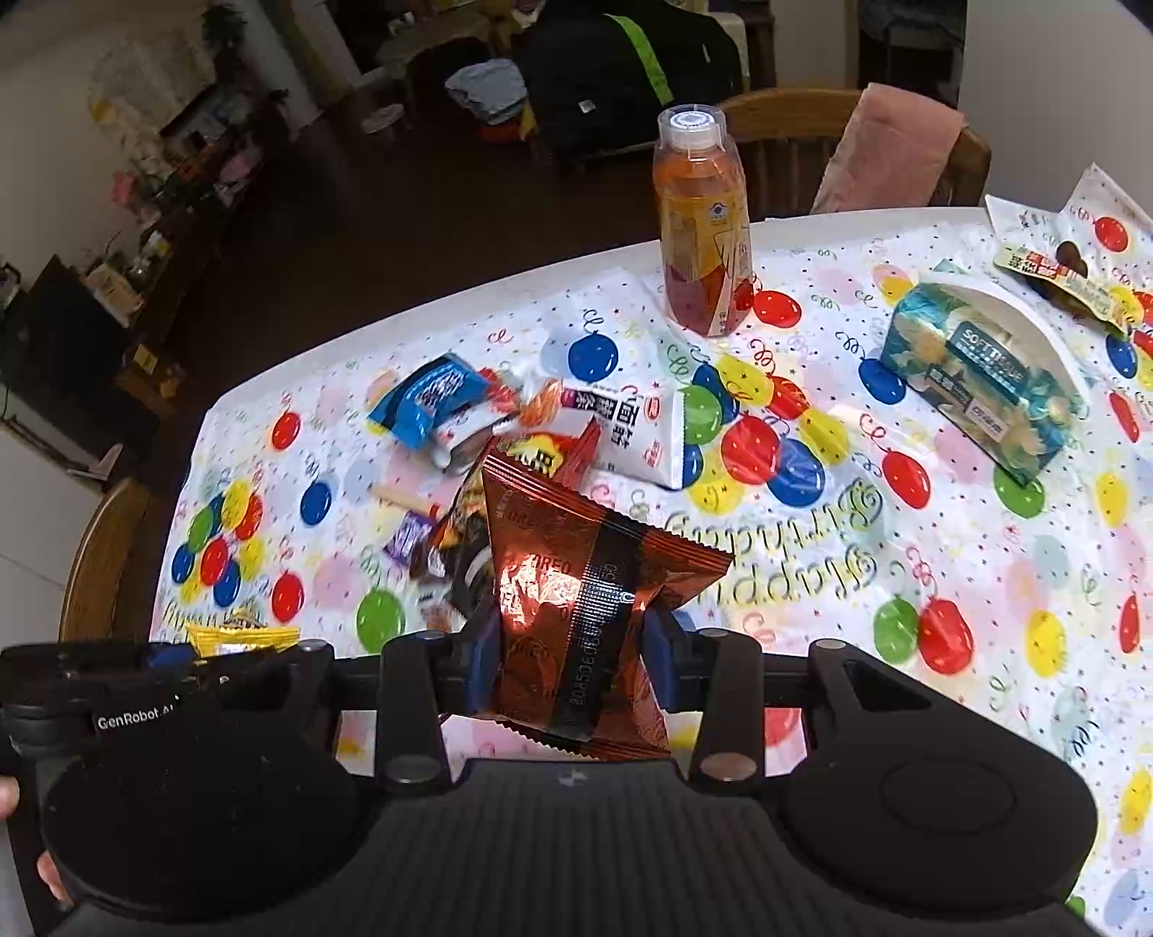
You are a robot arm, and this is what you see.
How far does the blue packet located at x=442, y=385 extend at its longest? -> 3.0 inches
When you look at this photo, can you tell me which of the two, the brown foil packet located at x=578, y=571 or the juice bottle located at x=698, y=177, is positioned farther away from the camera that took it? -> the juice bottle
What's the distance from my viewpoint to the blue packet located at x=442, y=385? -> 15.1 inches
